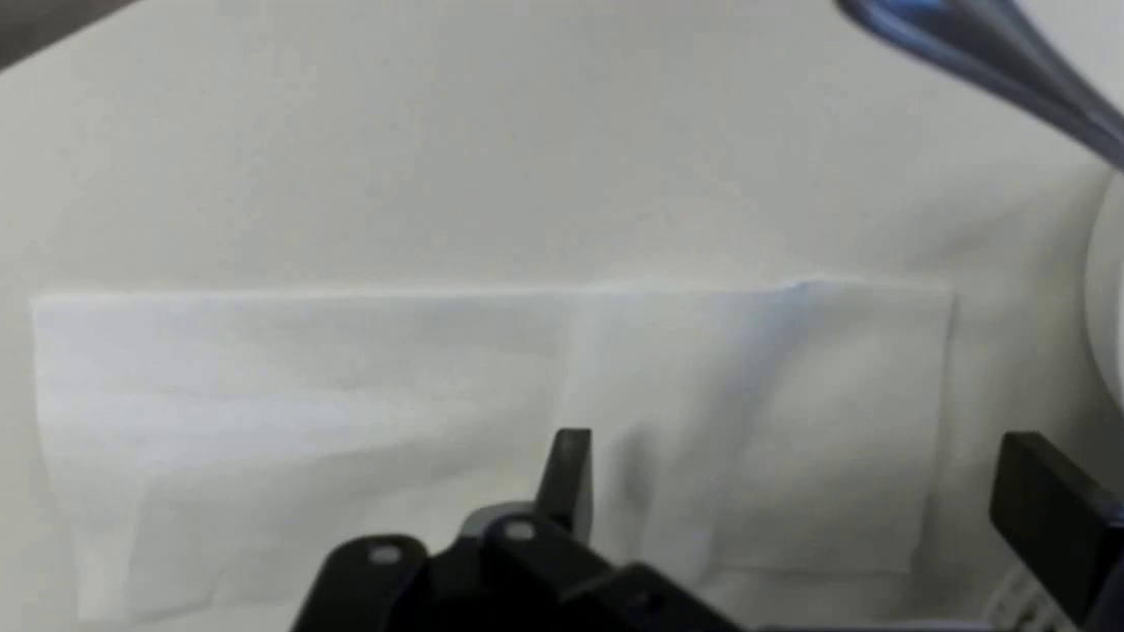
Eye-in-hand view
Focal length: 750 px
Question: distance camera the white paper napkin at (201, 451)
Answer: 18.5 cm

